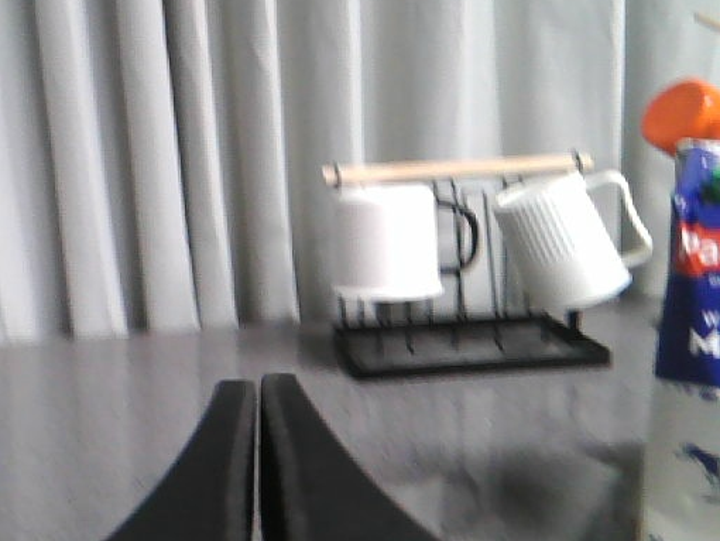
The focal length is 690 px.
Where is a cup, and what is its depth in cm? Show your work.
Pixel: (569, 263)
Edges: (553, 178), (600, 301)
Span in pixels = sqrt((600 - 553)^2 + (301 - 178)^2) = 132 px
Actual span: about 10.9 cm
Distance = focal length * actual span / span in pixels = 690 * 10.9 / 132 = 57.0 cm
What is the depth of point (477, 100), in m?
0.79
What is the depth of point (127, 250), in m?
0.78
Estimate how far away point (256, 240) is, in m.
0.79
